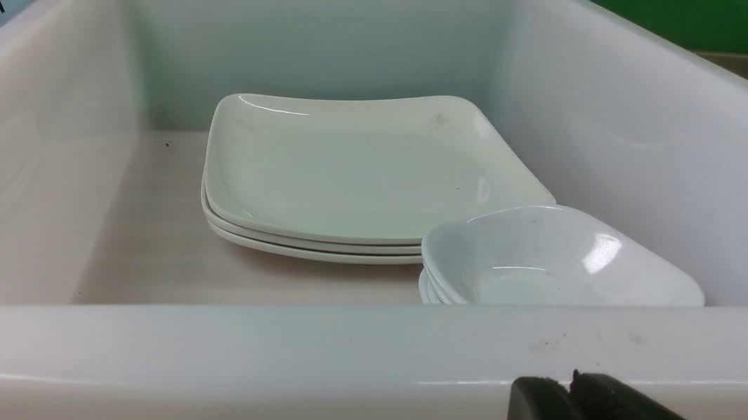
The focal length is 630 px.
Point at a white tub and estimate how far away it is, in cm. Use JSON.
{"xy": [53, 402], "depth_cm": 12.3}
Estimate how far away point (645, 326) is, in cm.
15.2
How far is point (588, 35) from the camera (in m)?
0.442
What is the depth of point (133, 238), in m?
0.437
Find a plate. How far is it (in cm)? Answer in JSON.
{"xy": [343, 172], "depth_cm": 50.1}
